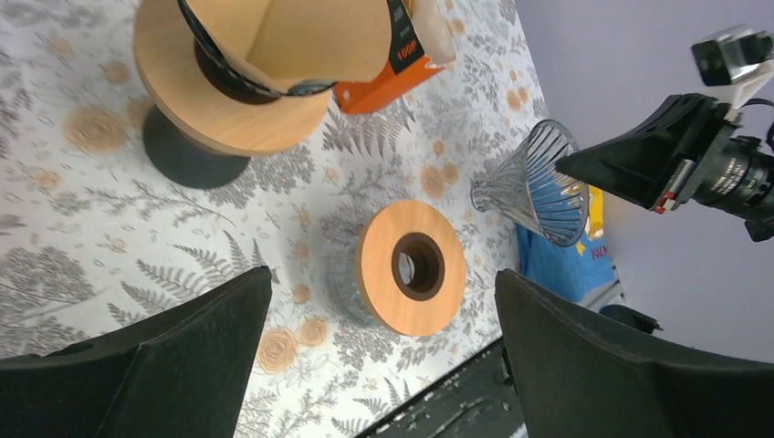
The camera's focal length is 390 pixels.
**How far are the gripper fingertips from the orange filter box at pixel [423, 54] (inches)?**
Something like 11.0 in.

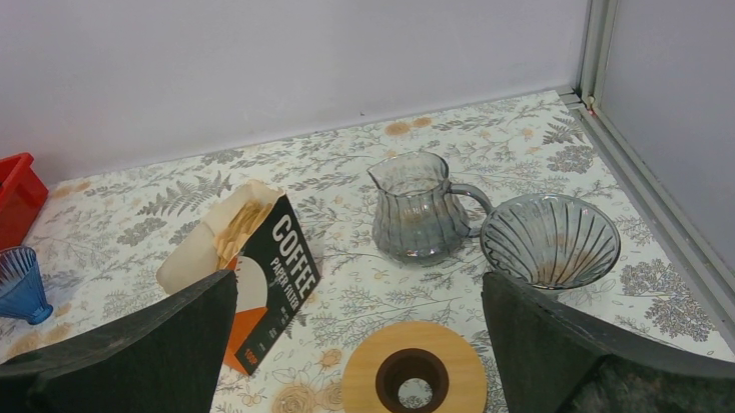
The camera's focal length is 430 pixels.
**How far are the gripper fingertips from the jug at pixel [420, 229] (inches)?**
Something like 12.0 in.

